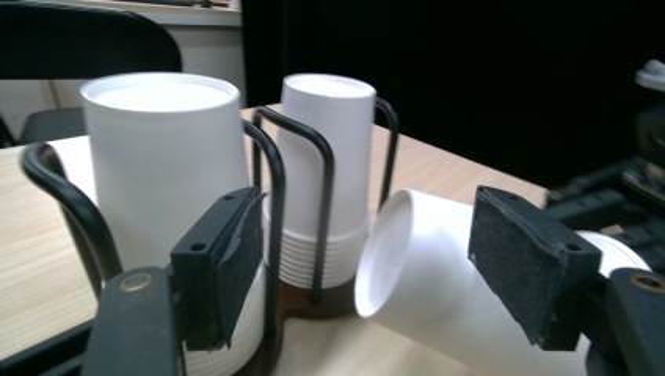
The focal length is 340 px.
For the point at (199, 83) versus the point at (573, 263), the deeper object is the point at (199, 83).
Between the point at (612, 185) and the point at (137, 152), the nearer to the camera turns out to be the point at (137, 152).
Of the point at (331, 221) and the point at (391, 234), the camera is closer to the point at (391, 234).
The straight-line distance between the point at (573, 263) and the point at (612, 185) is 17 cm.
In this image, the depth of the point at (430, 320) is roughly 12 cm.
Measured point to point, the point at (391, 234) and the point at (331, 221) are 7 cm apart.
